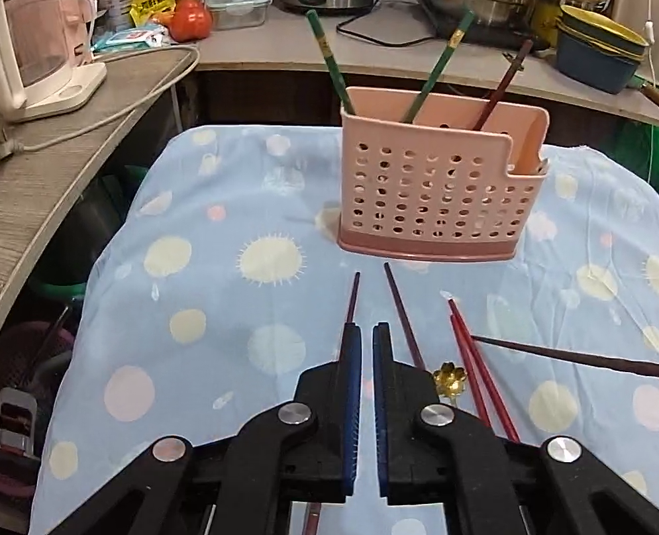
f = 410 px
Q: Can you tell how far point (365,17) is from the camera, in cm?
A: approx. 86 centimeters
Q: Where along the depth axis is point (316,140), counting from the camera, in cm?
A: approx. 49 centimeters
Q: Which is at less depth: point (645,277) or point (86,235)?
A: point (645,277)
Q: Kindly provide the distance between point (316,140) and point (110,380). Give it in cm.
A: approx. 36 centimeters
Q: How long would a straight line from point (645,277) to point (365,17) be, in cm?
A: approx. 85 centimeters
Q: What distance separates point (539,464) from the camera, in cm?
A: approx. 6 centimeters
